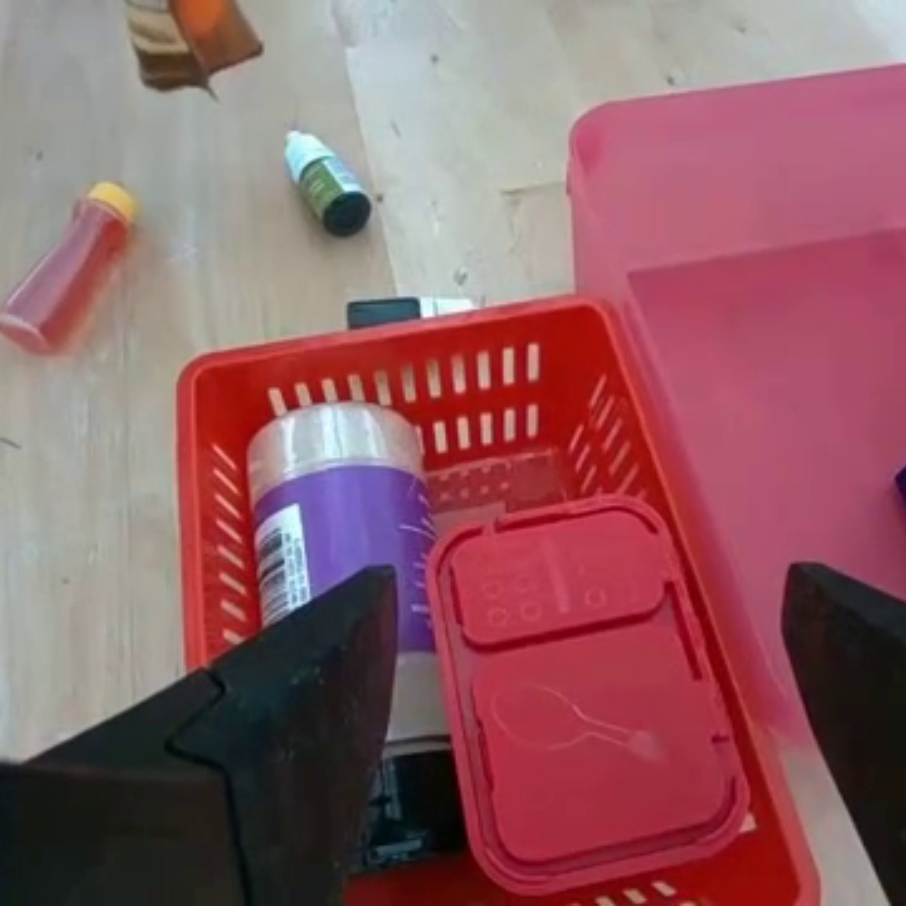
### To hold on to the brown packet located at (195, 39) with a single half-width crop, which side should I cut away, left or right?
Right

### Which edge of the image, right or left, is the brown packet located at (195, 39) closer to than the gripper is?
Left

